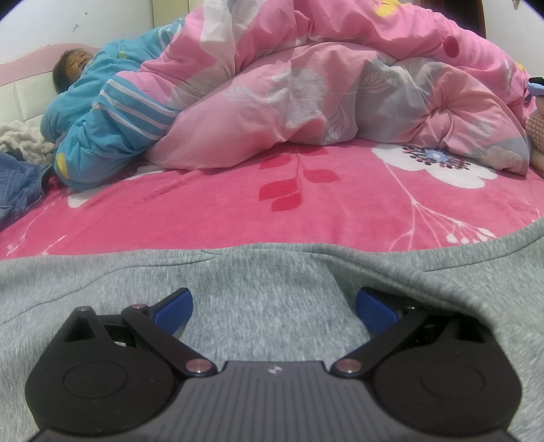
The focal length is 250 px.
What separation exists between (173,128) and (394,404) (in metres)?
0.424

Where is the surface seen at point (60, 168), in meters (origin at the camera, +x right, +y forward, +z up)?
(-0.387, 0.328, 0.112)

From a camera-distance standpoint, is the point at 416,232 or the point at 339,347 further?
the point at 416,232

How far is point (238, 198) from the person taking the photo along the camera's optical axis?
287mm

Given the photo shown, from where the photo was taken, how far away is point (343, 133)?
0.404 metres

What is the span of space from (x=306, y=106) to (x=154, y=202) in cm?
26.8

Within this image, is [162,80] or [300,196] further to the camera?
[162,80]

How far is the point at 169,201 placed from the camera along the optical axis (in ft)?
0.961

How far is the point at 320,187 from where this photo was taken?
11.67 inches

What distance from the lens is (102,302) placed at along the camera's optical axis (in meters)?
0.126

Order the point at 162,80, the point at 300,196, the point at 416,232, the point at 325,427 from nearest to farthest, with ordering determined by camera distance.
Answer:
the point at 325,427, the point at 416,232, the point at 300,196, the point at 162,80

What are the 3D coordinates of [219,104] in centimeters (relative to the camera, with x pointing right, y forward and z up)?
(-8.2, 33.8, 18.8)

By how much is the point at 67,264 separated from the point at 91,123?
0.885 feet

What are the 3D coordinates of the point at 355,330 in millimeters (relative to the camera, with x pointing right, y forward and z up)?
(41, 116, -50)

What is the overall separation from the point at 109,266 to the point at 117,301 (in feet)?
0.148

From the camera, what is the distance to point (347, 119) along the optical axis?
15.30 inches

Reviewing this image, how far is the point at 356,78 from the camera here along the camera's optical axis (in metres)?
0.341

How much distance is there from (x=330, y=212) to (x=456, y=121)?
36.5 cm

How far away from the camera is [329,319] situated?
0.408 feet

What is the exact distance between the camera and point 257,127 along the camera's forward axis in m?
0.348

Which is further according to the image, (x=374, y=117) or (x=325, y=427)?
(x=374, y=117)

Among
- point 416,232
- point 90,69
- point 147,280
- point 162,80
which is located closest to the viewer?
point 147,280

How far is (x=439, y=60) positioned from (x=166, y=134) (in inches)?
21.35
